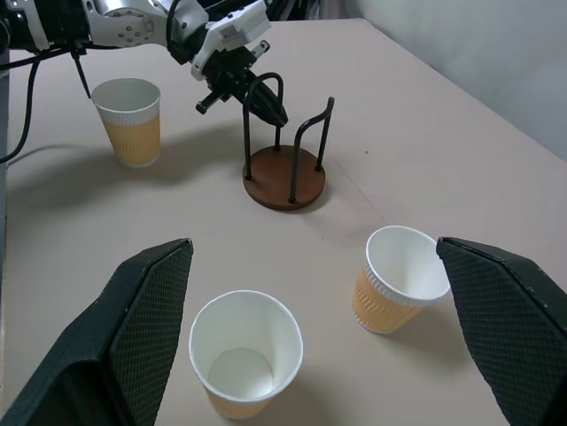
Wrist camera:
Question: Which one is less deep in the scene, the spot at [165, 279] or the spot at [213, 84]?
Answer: The spot at [165, 279]

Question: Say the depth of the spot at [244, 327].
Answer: Approximately 27.0 centimetres

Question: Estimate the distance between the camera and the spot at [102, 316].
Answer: Approximately 6.3 centimetres

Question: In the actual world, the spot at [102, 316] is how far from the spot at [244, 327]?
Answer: Approximately 21.8 centimetres

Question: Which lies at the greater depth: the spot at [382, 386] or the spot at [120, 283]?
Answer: The spot at [382, 386]

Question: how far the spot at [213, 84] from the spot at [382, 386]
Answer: Approximately 35.1 centimetres

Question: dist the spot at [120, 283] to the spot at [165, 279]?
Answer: Approximately 1.2 centimetres

